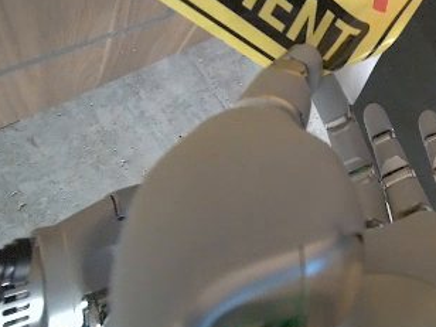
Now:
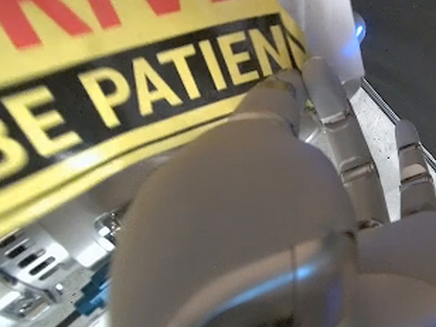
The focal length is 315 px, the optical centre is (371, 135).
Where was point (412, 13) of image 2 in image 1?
[406, 108]
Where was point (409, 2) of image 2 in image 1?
[404, 99]
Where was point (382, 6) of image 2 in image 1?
[381, 100]
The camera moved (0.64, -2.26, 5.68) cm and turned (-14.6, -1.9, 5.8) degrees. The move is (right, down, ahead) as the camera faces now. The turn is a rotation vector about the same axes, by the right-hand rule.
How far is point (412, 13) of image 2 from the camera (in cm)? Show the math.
In image 1: (406, 108)
Lens distortion: small, but non-square pixels can throw off triangulation
Estimated depth ≈ 63.4 cm
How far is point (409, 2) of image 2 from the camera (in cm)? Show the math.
In image 1: (404, 99)
Lens distortion: small, but non-square pixels can throw off triangulation
Estimated depth ≈ 61.7 cm
